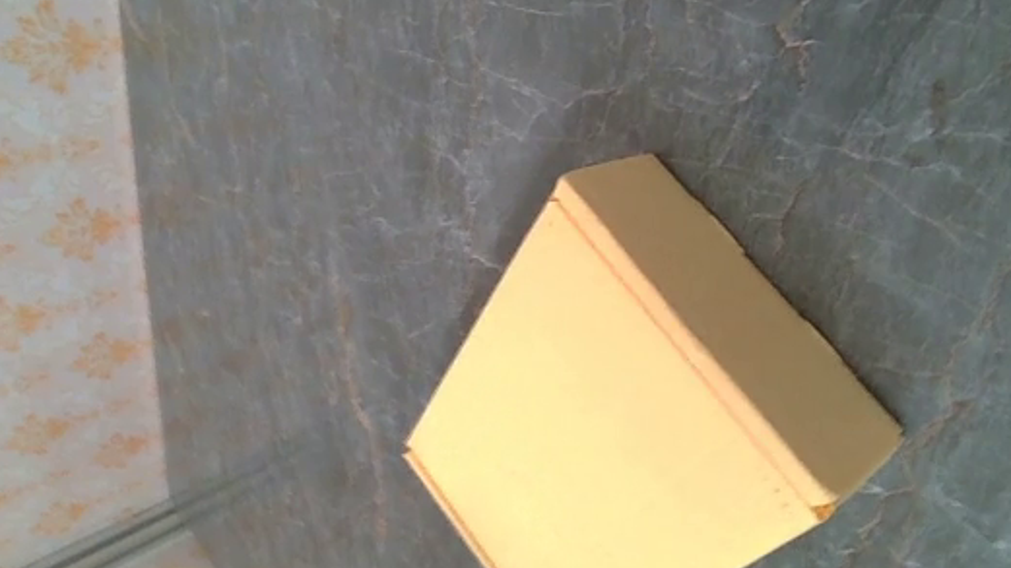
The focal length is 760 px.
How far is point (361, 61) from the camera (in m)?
0.300
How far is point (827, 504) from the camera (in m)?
0.167
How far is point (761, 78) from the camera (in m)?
0.187
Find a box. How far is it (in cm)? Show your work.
Location: (637, 425)
Edges: (502, 279), (744, 565)
Size in pixels = sqrt((744 - 502)^2 + (565 - 279)^2) = 375 px
Physical size: about 10.0 cm
Depth = focal length * physical size / size in pixels = 760 * 10.0 / 375 = 20.3 cm
